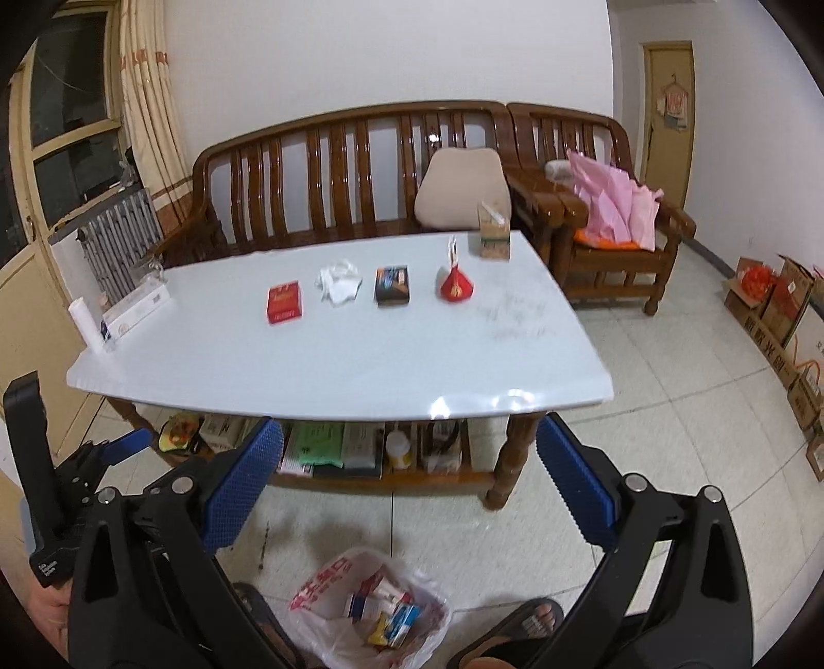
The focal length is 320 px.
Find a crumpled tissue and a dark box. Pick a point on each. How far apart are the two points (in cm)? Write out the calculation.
Crumpled tissue: pixel (339, 283), depth ≈ 51.5 cm
Dark box: pixel (393, 286), depth ≈ 48.5 cm
Difference across the image ≈ 9.3 cm
Depth difference = 51.5 − 48.5 = 3.0 cm
Straight-line distance = √(difference across the image² + depth difference²) = √(9.3² + 3.0²) = 9.8 cm
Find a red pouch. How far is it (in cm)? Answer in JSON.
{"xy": [457, 284], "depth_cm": 45.3}
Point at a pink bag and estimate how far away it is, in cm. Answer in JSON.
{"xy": [618, 201], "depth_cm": 95.7}
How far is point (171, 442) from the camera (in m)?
0.60
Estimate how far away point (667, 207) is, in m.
0.94
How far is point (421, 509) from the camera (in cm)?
70.9
